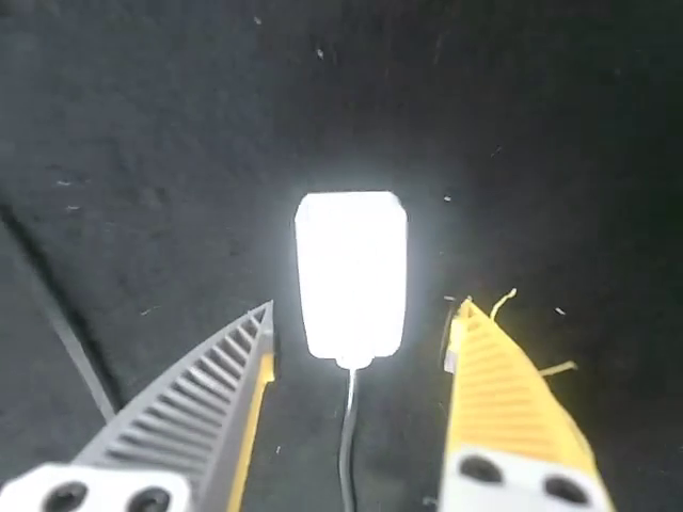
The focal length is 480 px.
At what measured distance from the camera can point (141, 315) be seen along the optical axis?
169 mm

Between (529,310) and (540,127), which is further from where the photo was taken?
(529,310)

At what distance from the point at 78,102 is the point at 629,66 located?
6.22 inches

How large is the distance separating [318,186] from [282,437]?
0.101 m

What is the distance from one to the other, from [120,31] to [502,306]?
0.145m

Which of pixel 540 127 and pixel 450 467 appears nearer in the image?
pixel 450 467

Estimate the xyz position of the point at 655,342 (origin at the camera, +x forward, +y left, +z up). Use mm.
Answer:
(172, -116, -33)

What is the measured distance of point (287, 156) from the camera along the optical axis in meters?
0.148

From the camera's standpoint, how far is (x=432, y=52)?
13.6cm

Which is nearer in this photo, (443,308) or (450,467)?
(450,467)

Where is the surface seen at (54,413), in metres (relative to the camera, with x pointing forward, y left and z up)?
(0.183, 0.103, -0.061)

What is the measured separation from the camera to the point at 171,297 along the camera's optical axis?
0.166 meters

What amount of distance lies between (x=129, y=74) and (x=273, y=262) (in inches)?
2.77

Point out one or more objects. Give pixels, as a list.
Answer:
- white plug [352,272]

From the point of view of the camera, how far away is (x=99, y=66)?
138 millimetres

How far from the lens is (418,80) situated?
139 millimetres

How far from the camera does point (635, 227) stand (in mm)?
156

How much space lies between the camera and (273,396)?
18.2 centimetres
